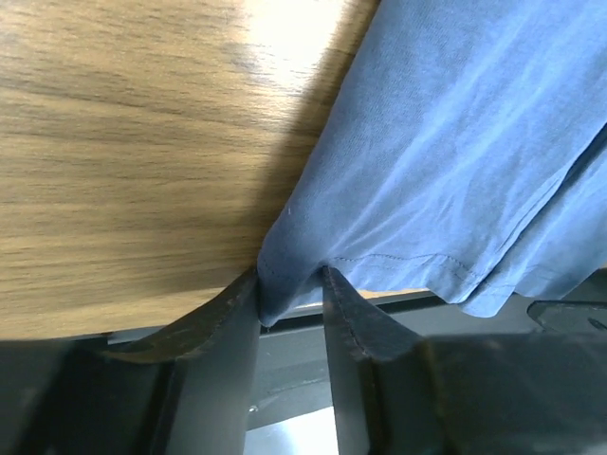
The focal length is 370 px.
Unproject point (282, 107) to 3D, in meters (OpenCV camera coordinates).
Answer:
(-0.007, -0.035, 0.102)

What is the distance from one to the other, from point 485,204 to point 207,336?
13.2cm

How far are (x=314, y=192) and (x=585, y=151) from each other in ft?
0.42

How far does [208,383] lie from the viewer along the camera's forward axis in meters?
0.07

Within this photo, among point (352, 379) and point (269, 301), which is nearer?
point (352, 379)

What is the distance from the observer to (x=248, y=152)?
10.8cm

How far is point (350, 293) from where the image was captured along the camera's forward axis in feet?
0.36

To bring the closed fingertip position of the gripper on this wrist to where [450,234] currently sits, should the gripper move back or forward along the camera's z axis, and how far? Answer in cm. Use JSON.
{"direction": "forward", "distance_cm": 2.0}

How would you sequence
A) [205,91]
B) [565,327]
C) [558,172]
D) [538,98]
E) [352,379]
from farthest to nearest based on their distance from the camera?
[565,327] > [558,172] > [538,98] > [205,91] > [352,379]

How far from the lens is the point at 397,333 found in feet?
0.26

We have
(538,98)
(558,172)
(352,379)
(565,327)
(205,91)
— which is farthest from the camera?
(565,327)

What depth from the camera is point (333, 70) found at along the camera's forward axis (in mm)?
100

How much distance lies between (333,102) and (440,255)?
10.4 centimetres

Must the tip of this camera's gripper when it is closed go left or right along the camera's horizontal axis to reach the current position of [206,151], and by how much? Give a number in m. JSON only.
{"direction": "left", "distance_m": 0.022}

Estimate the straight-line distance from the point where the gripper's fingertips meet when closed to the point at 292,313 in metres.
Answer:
0.04

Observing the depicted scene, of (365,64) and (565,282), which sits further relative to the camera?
(565,282)

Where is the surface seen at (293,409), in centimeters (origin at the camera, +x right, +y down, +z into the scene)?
(-0.9, 13.2, 27.7)

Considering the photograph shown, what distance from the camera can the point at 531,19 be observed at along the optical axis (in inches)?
4.17

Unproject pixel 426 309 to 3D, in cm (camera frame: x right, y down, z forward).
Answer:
(7.5, 4.8, 23.1)

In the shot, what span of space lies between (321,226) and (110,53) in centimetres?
7.7

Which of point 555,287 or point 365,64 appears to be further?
point 555,287

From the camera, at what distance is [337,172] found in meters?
0.12

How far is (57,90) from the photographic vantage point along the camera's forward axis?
8.0cm

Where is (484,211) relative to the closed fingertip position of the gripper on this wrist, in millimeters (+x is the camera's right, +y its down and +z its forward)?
(84, -25, 13)

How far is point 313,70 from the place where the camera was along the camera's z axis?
0.321 feet

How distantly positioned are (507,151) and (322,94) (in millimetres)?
85

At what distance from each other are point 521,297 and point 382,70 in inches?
9.58
